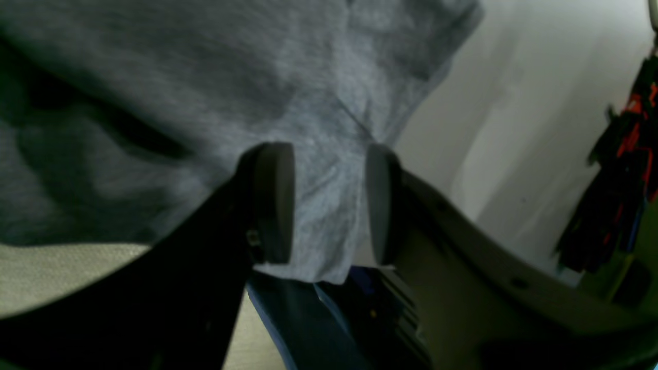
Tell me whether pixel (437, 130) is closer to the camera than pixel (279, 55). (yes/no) no
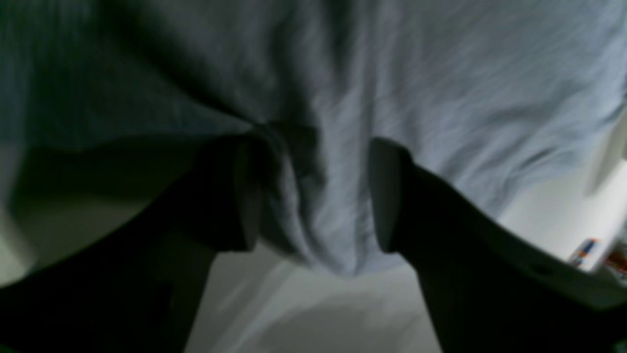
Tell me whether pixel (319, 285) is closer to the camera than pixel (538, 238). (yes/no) yes
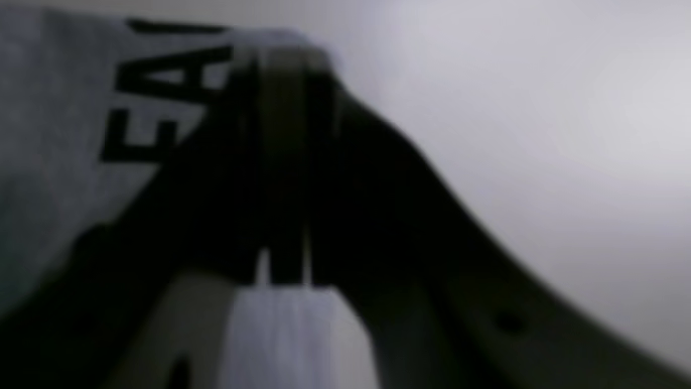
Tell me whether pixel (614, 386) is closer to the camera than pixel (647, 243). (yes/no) yes
